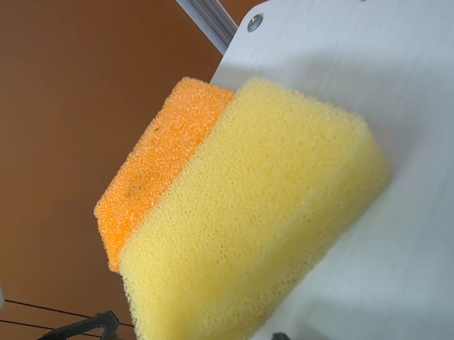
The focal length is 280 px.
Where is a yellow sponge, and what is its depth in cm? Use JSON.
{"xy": [287, 172], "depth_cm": 9.7}
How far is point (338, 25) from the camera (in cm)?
14.5
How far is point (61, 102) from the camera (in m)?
0.471
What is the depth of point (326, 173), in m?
0.087
